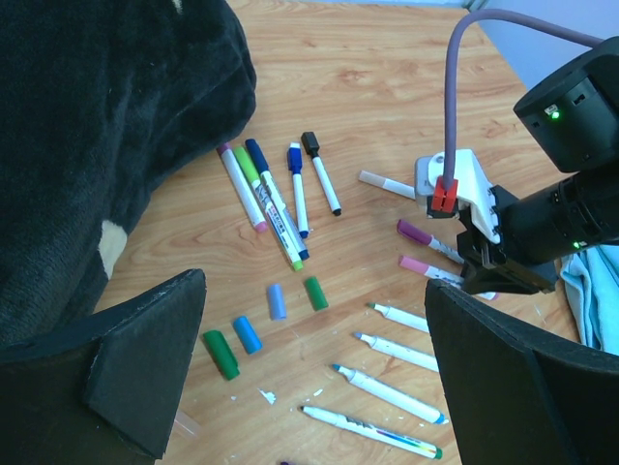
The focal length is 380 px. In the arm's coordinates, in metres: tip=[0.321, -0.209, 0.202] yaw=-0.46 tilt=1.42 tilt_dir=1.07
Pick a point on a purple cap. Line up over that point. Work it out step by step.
Purple cap: at (274, 293)
Where the gripper would land: (240, 371)
Gap right in the image ≈ 0.019 m
Gap up in the image ≈ 0.067 m
Image right, in the arm's axes = (cos(yaw), sin(yaw)) = (cos(-0.46), sin(-0.46)) = (0.896, -0.444)
Image up, in the arm's axes = (-sin(yaw), cos(yaw)) = (0.444, 0.896)
Move = gap right · image right + gap up · image up = 0.019 · (0.896, -0.444) + 0.067 · (0.444, 0.896) = (0.047, 0.052) m
New position = tip + move = (0.321, -0.209) + (0.047, 0.052) = (0.368, -0.157) m
Distance to move = √(0.047² + 0.052²) = 0.070 m
Already lined up (within 0.02 m)? 0.070 ≥ 0.02, so no
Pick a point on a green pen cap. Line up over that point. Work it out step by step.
Green pen cap: at (242, 155)
Where the gripper would land: (240, 371)
Gap right in the image ≈ -0.028 m
Gap up in the image ≈ 0.206 m
Image right, in the arm's axes = (cos(yaw), sin(yaw)) = (cos(-0.46), sin(-0.46)) = (0.896, -0.444)
Image up, in the arm's axes = (-sin(yaw), cos(yaw)) = (0.444, 0.896)
Move = gap right · image right + gap up · image up = -0.028 · (0.896, -0.444) + 0.206 · (0.444, 0.896) = (0.066, 0.197) m
New position = tip + move = (0.321, -0.209) + (0.066, 0.197) = (0.387, -0.012) m
Distance to move = √(0.066² + 0.197²) = 0.208 m
Already lined up (within 0.02 m)? 0.208 ≥ 0.02, so no
